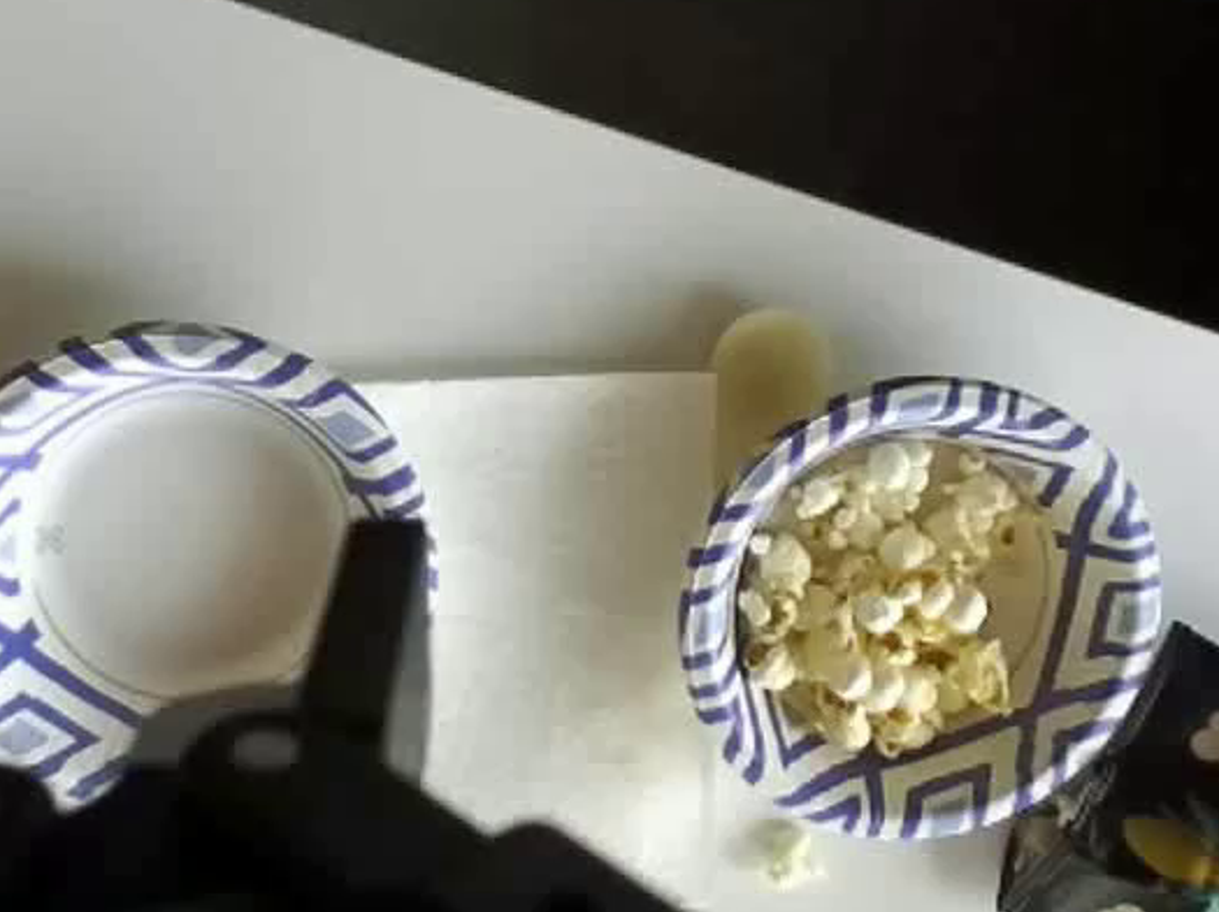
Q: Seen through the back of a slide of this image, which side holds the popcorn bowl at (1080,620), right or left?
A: Left.
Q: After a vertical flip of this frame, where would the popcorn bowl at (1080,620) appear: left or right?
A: Right.
